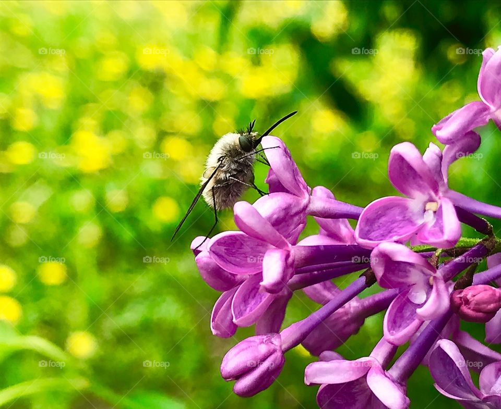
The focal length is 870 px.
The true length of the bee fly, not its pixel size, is 0.023 meters.
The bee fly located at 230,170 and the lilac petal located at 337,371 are 0.035 meters apart.
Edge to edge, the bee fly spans 0.009 meters.
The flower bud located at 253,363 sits 0.088 meters from the camera.
